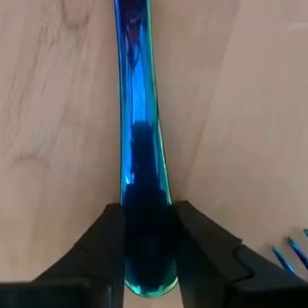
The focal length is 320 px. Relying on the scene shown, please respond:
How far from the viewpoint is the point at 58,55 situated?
0.329ft

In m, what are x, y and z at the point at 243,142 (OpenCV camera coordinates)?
(0.027, -0.003, 0.101)

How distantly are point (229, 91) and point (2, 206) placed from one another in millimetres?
81

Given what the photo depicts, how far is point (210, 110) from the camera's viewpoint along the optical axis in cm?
10.1

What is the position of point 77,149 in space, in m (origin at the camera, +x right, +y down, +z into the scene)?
(-0.025, -0.001, 0.101)

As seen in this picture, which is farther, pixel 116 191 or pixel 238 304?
pixel 116 191

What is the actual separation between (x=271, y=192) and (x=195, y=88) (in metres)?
0.039

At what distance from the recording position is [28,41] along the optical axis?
100 mm

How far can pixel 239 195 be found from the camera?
0.102 meters

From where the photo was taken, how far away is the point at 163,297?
0.332 ft

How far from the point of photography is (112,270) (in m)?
0.067

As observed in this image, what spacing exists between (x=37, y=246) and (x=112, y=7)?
8.0cm

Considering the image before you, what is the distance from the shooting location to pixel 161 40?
0.100 meters

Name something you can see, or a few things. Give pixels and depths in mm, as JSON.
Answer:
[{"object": "blue handle", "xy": [139, 134], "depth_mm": 97}]

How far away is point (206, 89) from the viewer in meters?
0.101

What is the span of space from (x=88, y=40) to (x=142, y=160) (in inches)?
1.62

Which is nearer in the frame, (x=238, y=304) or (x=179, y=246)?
(x=238, y=304)
